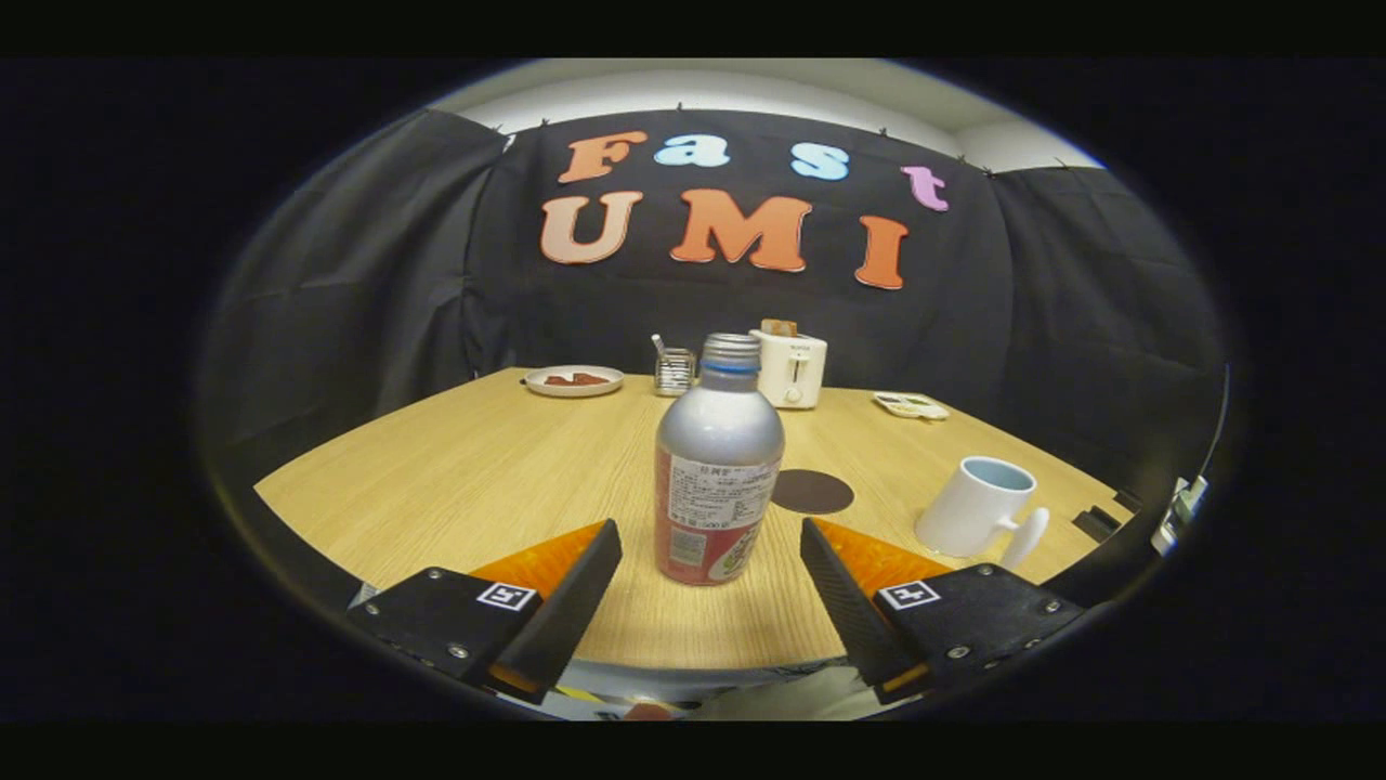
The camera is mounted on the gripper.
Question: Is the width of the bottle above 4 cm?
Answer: yes

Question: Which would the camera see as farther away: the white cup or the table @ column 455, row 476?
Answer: table

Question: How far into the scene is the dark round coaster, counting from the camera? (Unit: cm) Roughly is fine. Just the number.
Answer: 32

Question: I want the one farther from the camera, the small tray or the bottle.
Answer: small tray

